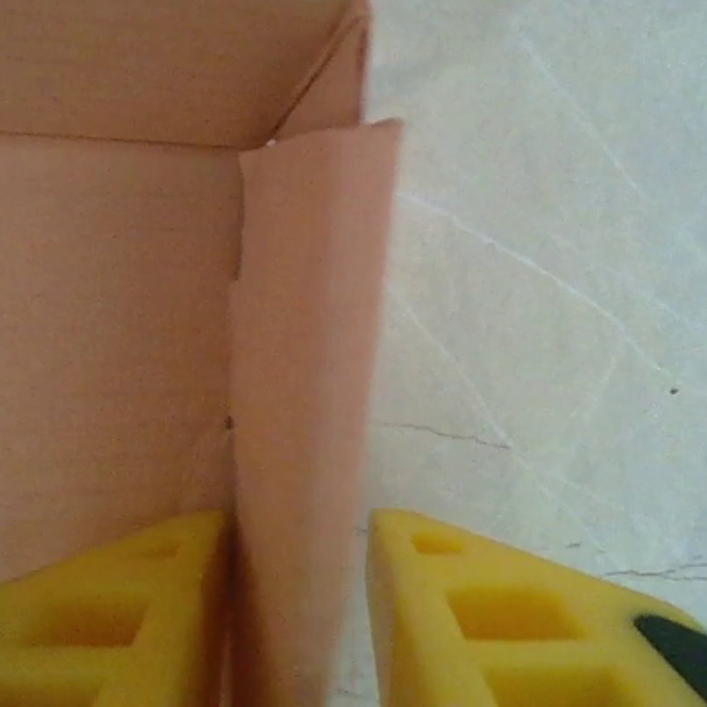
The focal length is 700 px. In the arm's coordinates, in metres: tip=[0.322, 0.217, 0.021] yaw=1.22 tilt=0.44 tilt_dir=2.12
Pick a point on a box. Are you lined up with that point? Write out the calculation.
Box: pixel (48, 315)
Going straight down, the gripper lands at: (297, 546)
Error right in the picture ~ -0.031 m
Error up in the picture ~ 0.031 m
Picture right, in the arm's axes = (cos(yaw), sin(yaw)) = (cos(1.22), sin(1.22)) = (0.344, 0.939)
Picture up, in the arm's axes = (-sin(yaw), cos(yaw)) = (-0.939, 0.344)
Move = error right * picture right + error up * picture up = -0.031 * (0.344, 0.939) + 0.031 * (-0.939, 0.344) = (-0.040, -0.018) m
Target = tip + move = (0.322, 0.217) + (-0.040, -0.018) = (0.282, 0.199) m
Distance to move = sqrt((-0.040)**2 + (-0.018)**2) = 0.044 m
Lined up (within 0.02 m)? 0.044 >= 0.02, so no
